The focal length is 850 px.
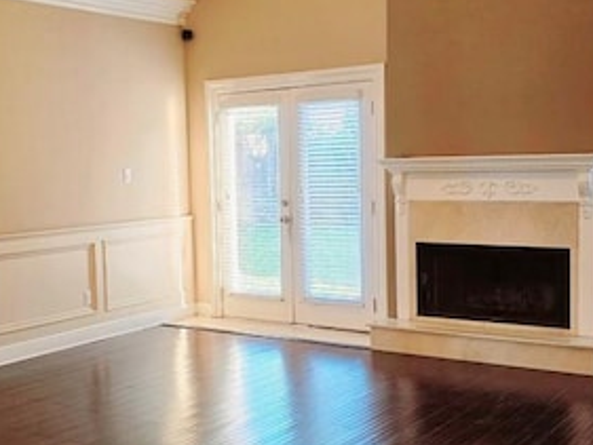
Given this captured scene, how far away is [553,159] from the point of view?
5885 millimetres

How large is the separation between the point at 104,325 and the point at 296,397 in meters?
2.48

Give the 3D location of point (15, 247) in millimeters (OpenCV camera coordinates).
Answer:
(-2149, 194, 6323)

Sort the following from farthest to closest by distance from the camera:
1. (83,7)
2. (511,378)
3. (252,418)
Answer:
(83,7) > (511,378) > (252,418)

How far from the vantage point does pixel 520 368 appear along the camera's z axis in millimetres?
6085

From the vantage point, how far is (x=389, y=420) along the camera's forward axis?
16.0 feet

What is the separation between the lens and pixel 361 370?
19.8 ft

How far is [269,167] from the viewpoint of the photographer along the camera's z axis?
7556 mm

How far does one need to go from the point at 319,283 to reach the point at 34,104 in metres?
2.80

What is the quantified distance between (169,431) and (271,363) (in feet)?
5.35

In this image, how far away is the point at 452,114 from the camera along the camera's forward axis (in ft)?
21.0

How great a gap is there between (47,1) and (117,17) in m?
0.78

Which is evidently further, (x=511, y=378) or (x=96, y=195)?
(x=96, y=195)

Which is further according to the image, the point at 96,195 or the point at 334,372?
the point at 96,195

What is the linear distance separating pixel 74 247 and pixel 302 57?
8.16ft

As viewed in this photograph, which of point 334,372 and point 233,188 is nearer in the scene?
point 334,372

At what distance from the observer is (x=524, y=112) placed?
20.1ft

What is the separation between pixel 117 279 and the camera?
7.29 m

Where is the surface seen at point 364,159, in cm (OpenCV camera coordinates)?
(53, -51, 699)

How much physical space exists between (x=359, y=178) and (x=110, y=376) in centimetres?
259

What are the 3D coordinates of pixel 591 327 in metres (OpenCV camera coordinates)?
(1.98, 0.72, 5.97)

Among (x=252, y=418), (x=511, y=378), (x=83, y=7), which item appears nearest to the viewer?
(x=252, y=418)

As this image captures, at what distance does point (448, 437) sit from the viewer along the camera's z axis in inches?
180
